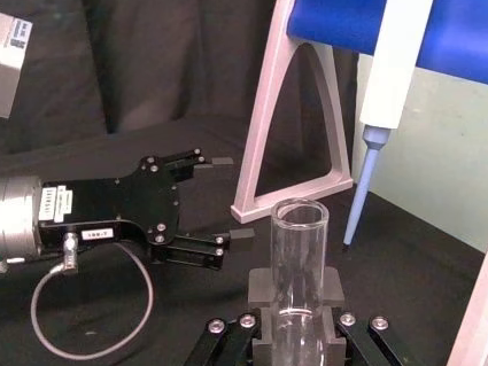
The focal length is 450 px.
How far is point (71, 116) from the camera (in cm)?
71.1
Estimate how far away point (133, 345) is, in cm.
35.7
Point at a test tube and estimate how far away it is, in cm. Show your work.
Position in the image: (299, 218)
Edges: (273, 286), (322, 286)
Apparent size = 322 - 273 = 49 px
Physical size ≈ 1.5 cm
Depth = focal length × physical size / apparent size = 450 × 1.5 / 49 = 13.8 cm
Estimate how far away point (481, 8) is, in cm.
28.5
